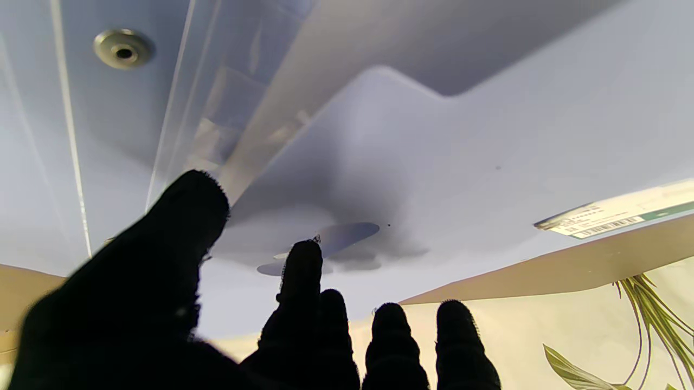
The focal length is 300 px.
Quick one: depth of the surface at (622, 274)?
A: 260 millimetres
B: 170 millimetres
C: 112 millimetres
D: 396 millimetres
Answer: D
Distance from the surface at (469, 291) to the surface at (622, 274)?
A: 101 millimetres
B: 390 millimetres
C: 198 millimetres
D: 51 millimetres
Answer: C
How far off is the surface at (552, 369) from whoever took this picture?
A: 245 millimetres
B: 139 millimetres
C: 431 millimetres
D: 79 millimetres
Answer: C
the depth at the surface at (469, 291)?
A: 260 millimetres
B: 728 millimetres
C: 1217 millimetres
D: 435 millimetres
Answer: D
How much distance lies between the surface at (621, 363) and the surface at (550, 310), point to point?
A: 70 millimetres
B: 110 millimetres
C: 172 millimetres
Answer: B
